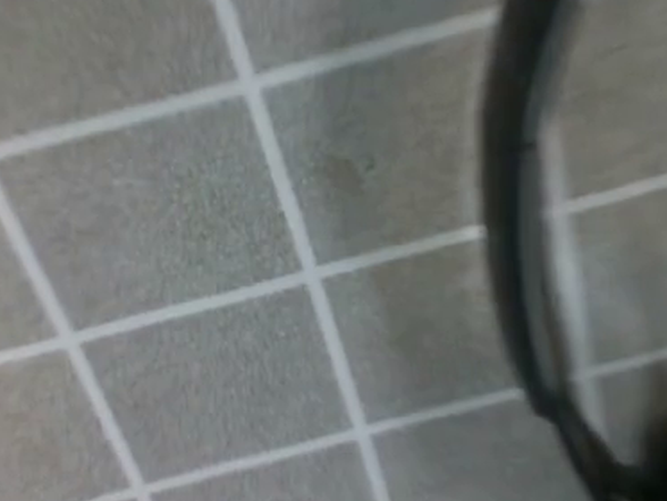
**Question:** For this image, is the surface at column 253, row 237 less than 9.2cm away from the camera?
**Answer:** No.

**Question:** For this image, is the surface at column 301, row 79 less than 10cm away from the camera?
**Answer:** No.

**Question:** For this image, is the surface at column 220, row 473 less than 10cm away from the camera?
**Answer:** No.

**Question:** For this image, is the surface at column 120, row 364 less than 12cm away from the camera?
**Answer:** No.

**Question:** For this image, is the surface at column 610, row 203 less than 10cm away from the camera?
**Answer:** No.

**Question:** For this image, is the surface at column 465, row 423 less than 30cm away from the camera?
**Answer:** Yes.

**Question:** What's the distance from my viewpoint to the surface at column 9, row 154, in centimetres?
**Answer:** Roughly 19.4cm.

